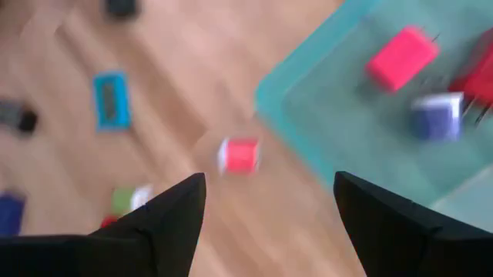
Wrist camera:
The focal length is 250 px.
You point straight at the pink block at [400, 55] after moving 10 cm right and 5 cm up.
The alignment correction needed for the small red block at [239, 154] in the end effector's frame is 2 cm left and 4 cm down.
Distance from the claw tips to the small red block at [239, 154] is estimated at 13 cm.
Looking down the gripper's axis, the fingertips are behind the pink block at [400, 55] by 11 cm.
